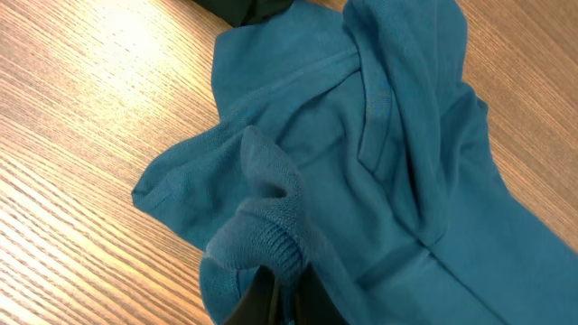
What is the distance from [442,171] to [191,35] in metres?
0.239

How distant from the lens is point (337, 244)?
257mm

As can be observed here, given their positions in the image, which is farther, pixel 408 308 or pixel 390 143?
pixel 408 308

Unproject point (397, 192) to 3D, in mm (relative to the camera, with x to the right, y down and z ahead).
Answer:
(91, 25, 245)

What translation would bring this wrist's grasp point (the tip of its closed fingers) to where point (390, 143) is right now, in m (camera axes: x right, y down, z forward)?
(0.082, -0.049, 0.138)

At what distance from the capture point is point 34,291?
0.705ft

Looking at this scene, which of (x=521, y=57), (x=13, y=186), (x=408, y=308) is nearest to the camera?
(x=13, y=186)

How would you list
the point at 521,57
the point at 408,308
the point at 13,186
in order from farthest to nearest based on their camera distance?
the point at 521,57
the point at 408,308
the point at 13,186

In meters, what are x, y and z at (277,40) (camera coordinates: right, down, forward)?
(-0.010, -0.104, 0.248)

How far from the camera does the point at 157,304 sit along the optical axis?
9.15 inches

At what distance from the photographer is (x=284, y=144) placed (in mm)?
237

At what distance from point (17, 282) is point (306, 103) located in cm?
25.3

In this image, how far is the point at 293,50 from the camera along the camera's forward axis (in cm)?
24.4

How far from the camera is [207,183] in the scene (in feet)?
0.699

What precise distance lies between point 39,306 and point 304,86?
25.9 centimetres

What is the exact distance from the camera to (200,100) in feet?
0.795

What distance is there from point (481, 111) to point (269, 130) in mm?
185

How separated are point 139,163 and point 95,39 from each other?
0.103 m

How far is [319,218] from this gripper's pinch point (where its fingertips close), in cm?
15.9

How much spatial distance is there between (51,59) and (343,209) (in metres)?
0.259

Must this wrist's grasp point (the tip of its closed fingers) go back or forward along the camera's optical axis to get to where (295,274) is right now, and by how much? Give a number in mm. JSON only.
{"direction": "back", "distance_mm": 18}

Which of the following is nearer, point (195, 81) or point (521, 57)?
point (195, 81)

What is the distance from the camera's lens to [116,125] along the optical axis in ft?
0.749

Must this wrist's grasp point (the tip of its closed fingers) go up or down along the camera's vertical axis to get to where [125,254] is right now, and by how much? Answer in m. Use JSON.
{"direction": "down", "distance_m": 0.037}

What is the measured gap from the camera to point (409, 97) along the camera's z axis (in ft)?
0.687

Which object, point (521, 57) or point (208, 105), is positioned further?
point (521, 57)

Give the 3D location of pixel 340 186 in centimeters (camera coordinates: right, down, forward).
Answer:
(4.3, 2.0, 25.3)
